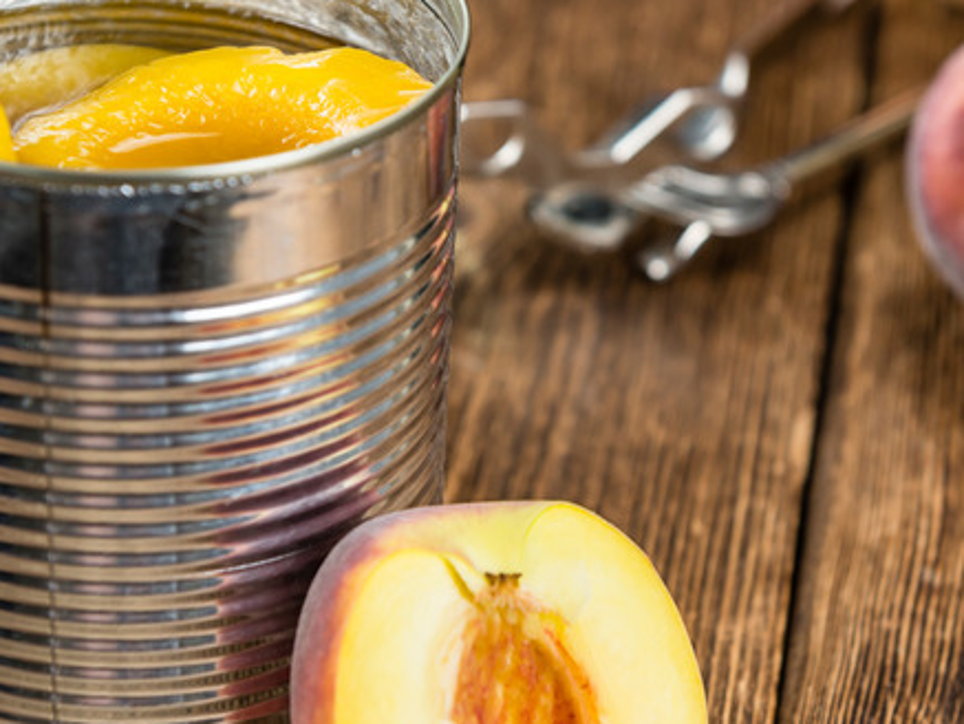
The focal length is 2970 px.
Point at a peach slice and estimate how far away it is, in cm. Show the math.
Position in the image: (219, 109)
Opposite edges: (16, 140), (422, 78)
Span in the image = √((422 - 16)² + (140 - 78)²) = 411 px
Actual span ≈ 5.9 cm
Distance = focal length × actual span / span in the image = 2970 × 5.9 / 411 = 42.6 cm
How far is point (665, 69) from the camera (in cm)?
64.3
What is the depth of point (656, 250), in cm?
57.8
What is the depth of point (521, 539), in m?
0.41
